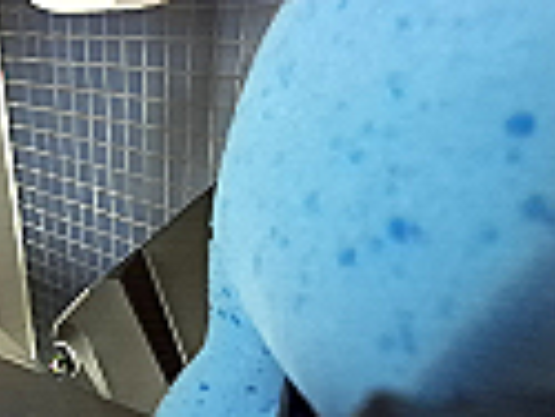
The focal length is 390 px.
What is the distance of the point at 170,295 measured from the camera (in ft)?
1.57

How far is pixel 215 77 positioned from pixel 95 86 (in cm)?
30.3

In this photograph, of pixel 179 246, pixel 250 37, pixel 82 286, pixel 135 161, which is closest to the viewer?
pixel 179 246

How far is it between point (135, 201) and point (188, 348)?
41.6 cm

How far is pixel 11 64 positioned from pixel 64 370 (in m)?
0.75

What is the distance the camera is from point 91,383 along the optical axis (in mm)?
529

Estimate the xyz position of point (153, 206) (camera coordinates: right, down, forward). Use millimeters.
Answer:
(-254, -4, 781)

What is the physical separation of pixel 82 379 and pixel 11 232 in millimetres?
688

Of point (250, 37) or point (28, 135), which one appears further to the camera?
point (28, 135)

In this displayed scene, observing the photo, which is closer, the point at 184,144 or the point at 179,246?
the point at 179,246

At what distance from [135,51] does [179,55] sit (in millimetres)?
109

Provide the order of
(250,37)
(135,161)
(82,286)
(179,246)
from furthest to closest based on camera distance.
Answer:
1. (82,286)
2. (135,161)
3. (250,37)
4. (179,246)

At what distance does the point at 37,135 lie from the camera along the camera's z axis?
2.969ft

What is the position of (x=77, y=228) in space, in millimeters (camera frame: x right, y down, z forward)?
(-485, 49, 918)

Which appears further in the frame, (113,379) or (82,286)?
(82,286)

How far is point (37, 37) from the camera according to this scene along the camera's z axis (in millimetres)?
826

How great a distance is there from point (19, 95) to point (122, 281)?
0.71 m

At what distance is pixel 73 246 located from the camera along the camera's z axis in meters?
0.94

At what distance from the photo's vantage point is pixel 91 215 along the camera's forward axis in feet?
2.89

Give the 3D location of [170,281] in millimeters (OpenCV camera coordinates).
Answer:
(-133, 91, 476)

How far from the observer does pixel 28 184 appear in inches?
38.15

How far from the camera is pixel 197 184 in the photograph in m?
0.71

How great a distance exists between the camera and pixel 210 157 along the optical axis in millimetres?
687
